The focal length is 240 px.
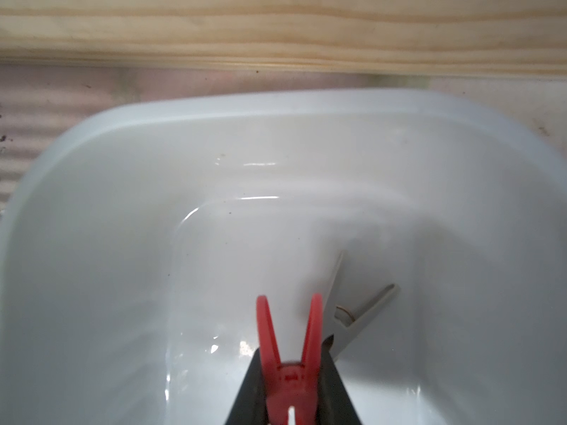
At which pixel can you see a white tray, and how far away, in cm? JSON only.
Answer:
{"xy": [89, 183], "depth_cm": 7.7}

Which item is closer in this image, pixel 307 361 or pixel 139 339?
pixel 307 361

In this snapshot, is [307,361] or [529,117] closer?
[307,361]

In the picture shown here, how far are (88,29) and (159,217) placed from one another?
3.31 inches

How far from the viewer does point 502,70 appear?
0.105 metres

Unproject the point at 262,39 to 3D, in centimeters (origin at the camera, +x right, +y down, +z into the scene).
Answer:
(-0.9, -7.0, 10.6)

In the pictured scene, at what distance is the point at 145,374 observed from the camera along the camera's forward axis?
119 mm

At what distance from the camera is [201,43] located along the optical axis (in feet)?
0.367

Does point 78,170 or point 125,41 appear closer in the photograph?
point 78,170

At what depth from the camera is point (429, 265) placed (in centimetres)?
10.8

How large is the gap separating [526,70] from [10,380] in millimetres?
213

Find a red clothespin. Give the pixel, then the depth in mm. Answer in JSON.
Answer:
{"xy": [291, 391], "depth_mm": 71}

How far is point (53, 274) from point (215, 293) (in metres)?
0.064

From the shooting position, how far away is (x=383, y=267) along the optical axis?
0.113 metres

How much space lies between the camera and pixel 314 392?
0.236 ft

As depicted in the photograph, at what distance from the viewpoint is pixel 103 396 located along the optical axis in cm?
10.0

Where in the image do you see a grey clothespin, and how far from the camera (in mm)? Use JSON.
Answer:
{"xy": [358, 313], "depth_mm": 114}

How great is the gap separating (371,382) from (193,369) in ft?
0.299

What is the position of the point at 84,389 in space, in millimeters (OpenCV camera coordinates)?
(-78, 64, 92)

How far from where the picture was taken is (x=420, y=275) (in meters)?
0.110
